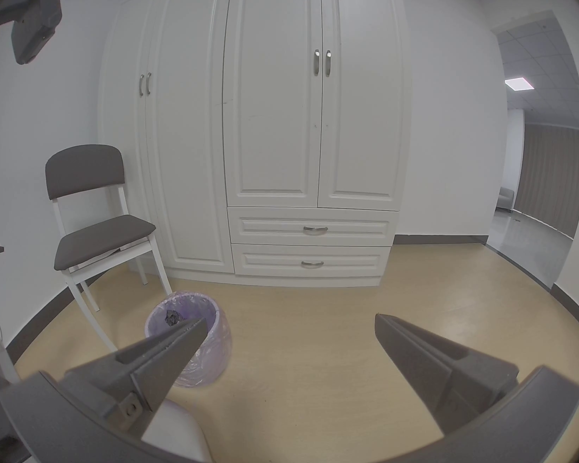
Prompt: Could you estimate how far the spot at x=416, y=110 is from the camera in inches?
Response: I'd say 40.0 inches.

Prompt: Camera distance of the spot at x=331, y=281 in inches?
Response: It's roughly 37.1 inches from the lens.

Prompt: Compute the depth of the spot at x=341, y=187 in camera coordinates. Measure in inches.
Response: 29.4 inches.

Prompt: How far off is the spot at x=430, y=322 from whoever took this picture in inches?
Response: It's about 26.8 inches away.

